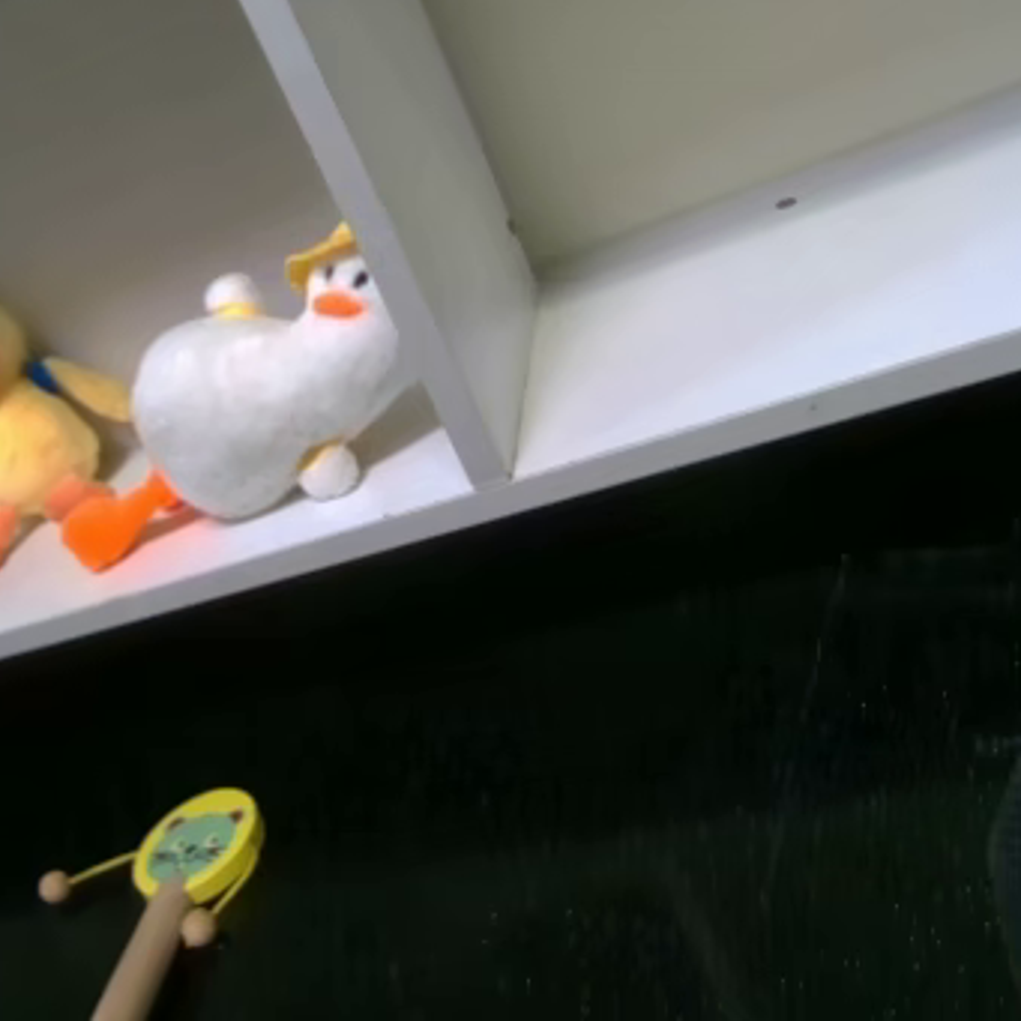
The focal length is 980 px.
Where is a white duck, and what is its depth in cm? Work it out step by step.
Location: (253, 393)
Edge pixels: (180, 323), (262, 506)
Size in the image = sqrt((262 - 180)**2 + (506 - 323)**2) = 201 px
True size ~ 7.6 cm
Depth = focal length * true size / size in the image = 980 * 7.6 / 201 = 37.1 cm
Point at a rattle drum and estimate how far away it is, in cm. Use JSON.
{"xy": [181, 848], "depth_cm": 36.0}
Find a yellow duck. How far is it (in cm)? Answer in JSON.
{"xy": [1, 426], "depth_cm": 46.7}
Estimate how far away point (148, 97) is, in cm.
43.8
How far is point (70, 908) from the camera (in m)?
0.373
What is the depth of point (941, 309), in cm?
28.7
